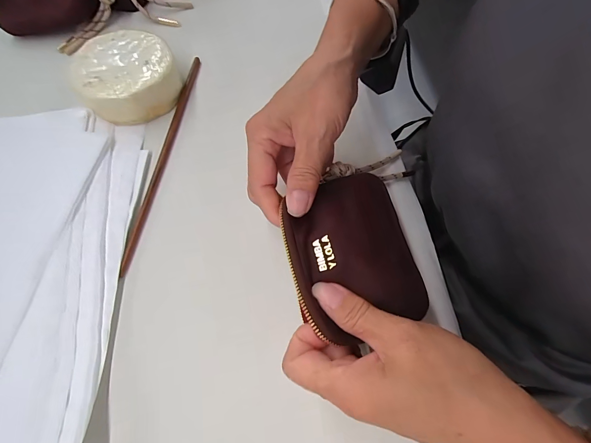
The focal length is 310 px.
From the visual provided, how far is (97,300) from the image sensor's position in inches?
9.29

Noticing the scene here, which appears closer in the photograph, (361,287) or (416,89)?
(361,287)

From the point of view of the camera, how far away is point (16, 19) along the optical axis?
1.125 ft

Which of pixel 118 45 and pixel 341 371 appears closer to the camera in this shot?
pixel 341 371

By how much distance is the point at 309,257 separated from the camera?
0.649 ft

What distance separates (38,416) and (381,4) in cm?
36.5

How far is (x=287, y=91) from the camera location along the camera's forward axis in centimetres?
20.4

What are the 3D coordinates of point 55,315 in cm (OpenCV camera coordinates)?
(-17.7, 7.0, 22.8)

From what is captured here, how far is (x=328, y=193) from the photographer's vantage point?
0.214 m

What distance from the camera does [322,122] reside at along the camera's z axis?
19.5 centimetres

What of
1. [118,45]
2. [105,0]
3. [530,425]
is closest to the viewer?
[530,425]

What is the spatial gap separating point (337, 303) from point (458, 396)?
0.071 meters

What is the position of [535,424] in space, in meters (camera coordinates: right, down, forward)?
(0.103, 0.087, 0.132)

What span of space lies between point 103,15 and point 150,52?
5.08 inches

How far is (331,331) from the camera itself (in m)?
0.178

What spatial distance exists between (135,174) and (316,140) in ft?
0.600

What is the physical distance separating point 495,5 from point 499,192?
96 mm

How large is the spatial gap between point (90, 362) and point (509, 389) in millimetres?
254

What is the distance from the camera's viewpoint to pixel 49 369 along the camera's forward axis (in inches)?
8.33

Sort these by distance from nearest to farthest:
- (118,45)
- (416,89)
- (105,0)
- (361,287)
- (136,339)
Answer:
1. (361,287)
2. (136,339)
3. (118,45)
4. (105,0)
5. (416,89)

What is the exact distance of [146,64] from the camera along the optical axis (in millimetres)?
296

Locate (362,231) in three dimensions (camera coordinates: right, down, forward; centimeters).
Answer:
(4.4, 0.7, 20.1)
